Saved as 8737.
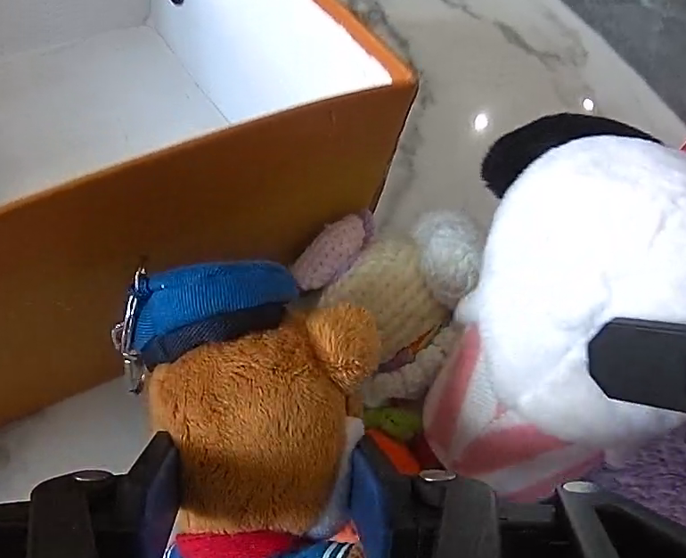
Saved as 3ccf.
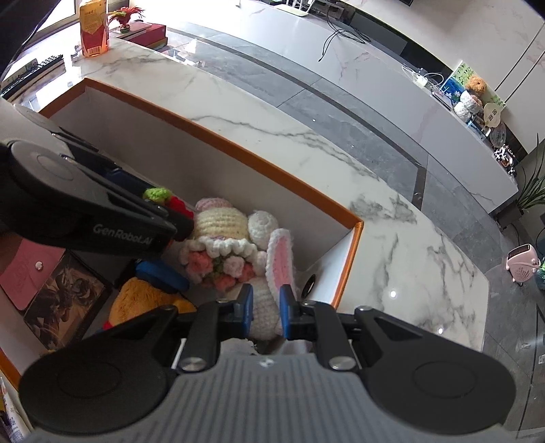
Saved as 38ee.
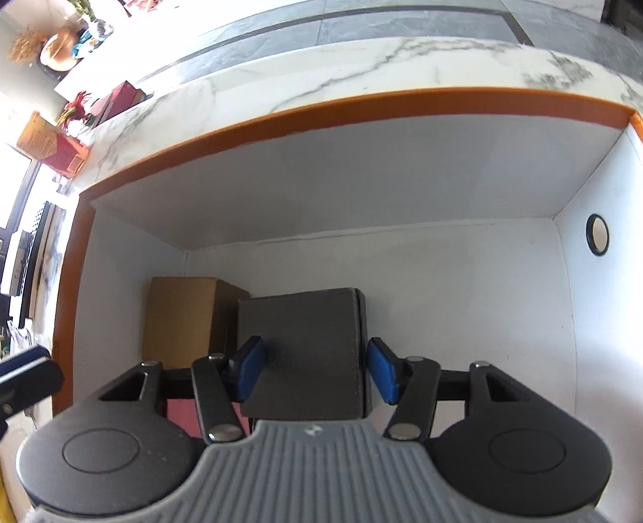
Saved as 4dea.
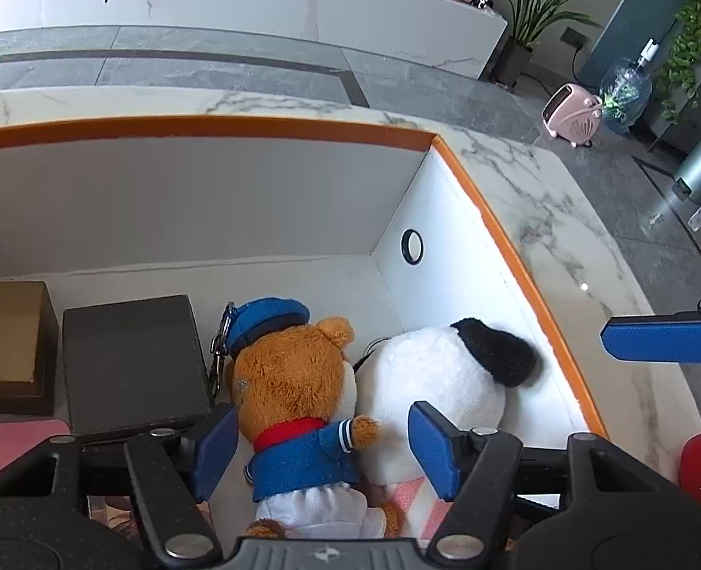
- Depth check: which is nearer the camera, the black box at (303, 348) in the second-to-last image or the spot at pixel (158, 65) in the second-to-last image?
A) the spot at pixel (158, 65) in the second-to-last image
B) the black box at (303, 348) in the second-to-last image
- B) the black box at (303, 348) in the second-to-last image
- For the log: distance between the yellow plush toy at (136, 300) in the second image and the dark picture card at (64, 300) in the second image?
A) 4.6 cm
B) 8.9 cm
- B) 8.9 cm
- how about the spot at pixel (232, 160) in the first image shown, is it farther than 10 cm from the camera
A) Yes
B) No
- A) Yes
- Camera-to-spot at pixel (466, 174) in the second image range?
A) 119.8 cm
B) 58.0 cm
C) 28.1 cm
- A) 119.8 cm
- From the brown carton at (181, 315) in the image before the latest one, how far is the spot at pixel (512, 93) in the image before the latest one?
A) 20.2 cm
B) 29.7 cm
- A) 20.2 cm
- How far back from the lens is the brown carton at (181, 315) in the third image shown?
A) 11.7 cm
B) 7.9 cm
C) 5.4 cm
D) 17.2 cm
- D) 17.2 cm
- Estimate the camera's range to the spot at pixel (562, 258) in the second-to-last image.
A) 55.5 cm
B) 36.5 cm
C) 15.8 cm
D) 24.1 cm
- C) 15.8 cm
